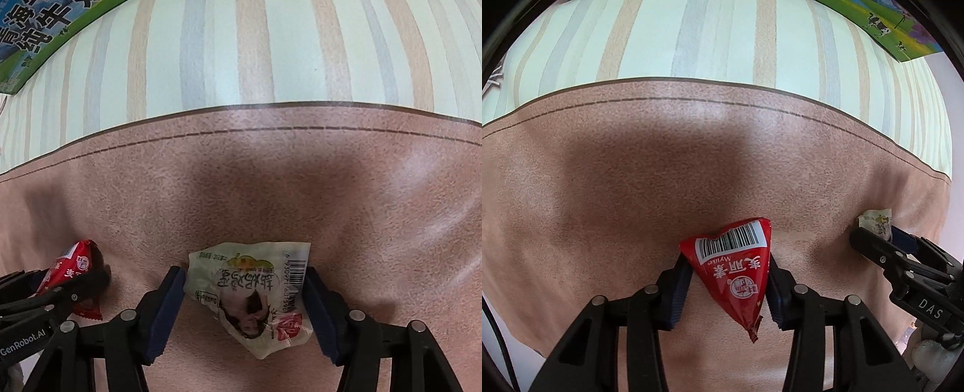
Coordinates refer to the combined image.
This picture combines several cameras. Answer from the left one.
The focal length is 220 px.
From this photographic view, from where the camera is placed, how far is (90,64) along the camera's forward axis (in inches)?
4.93

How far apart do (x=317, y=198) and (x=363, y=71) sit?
68 mm

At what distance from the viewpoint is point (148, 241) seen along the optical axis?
0.129m

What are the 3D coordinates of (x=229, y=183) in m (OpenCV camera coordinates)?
(-0.005, -0.006, 0.112)

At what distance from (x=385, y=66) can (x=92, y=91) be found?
0.608ft

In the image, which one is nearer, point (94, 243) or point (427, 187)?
point (427, 187)

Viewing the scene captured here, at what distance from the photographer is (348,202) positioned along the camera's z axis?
0.098 m

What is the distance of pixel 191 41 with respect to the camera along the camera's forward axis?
103mm

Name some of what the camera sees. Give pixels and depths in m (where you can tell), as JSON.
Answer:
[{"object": "cream snack packet", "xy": [254, 293], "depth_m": 0.106}, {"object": "red packet", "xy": [69, 269]}, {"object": "pale striped cloth", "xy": [280, 57], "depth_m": 0.093}]

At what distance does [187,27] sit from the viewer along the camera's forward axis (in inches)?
4.04

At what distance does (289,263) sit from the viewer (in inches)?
4.07

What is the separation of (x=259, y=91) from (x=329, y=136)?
39 millimetres

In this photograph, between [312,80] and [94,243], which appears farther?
[94,243]

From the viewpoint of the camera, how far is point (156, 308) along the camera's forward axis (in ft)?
0.257

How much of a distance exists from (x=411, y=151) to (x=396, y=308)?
0.277 ft

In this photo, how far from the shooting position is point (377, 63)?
3.14 inches

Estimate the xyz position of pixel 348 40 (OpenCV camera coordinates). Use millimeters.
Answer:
(53, -79, 82)
